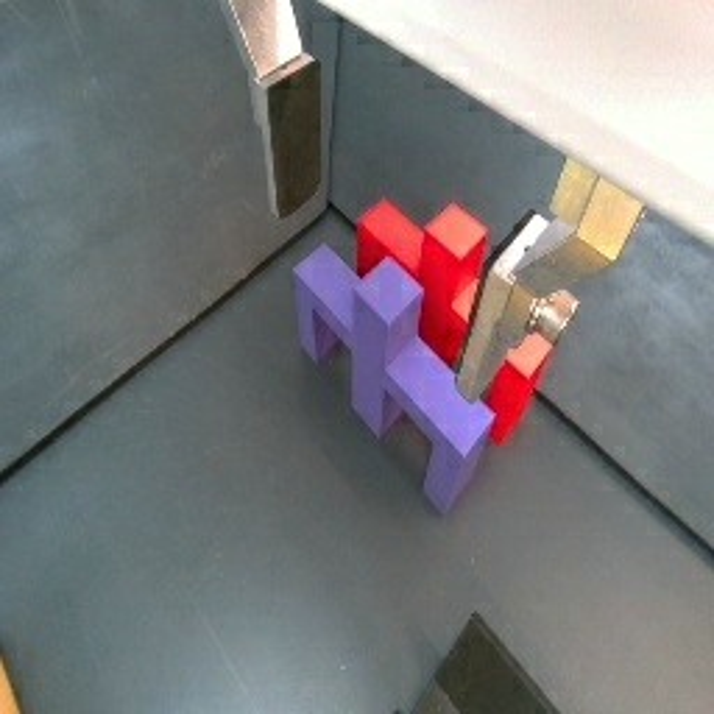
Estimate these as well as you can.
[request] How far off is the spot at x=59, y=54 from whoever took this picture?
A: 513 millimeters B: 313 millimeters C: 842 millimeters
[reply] B
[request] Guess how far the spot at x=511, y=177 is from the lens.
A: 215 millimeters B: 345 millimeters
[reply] B
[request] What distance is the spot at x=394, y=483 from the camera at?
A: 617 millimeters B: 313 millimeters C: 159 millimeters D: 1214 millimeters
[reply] B
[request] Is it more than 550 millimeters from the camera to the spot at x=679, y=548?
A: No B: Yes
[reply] A
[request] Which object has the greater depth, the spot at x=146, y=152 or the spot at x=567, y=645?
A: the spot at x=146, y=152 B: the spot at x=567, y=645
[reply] A
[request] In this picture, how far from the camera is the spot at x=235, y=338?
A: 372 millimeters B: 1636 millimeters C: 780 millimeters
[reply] A
